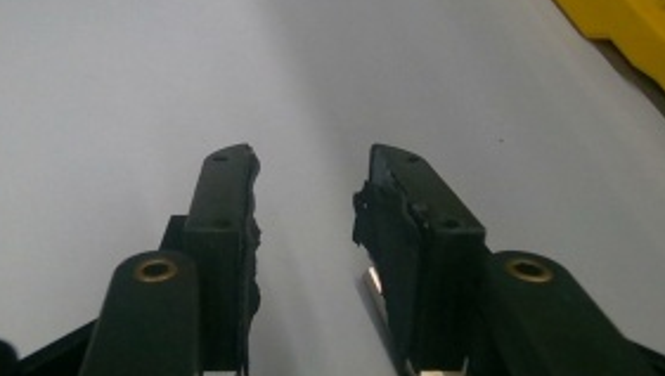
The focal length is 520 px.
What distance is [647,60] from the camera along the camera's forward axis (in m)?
0.209

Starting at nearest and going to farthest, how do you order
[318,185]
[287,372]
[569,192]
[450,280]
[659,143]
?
[450,280], [287,372], [318,185], [569,192], [659,143]

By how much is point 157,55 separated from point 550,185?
140mm

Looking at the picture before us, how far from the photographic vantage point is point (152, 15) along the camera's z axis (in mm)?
175

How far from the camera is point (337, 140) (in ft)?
0.554

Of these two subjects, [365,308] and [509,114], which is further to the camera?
[509,114]

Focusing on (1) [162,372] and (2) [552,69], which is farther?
(2) [552,69]

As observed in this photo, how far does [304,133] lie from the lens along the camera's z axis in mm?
167

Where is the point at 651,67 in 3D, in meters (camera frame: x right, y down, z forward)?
(0.121, -0.047, 0.209)

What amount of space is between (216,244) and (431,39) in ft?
0.523

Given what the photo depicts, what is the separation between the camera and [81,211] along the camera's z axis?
134 millimetres

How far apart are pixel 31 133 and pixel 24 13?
5.2 centimetres

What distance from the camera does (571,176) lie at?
18.7 cm

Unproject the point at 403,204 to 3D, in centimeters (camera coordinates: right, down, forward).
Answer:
(1.1, 0.3, 8.5)

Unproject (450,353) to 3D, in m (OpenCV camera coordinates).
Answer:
(0.018, 0.025, 0.083)

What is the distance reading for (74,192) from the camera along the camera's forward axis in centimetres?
13.6

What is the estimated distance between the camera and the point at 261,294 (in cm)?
13.7

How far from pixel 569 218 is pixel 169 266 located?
0.480 ft

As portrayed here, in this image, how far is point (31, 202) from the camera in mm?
131

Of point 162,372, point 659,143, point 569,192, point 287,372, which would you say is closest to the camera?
point 162,372

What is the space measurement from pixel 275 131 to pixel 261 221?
0.033 m

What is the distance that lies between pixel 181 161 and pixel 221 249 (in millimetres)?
84

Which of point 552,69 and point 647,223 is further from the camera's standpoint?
point 552,69
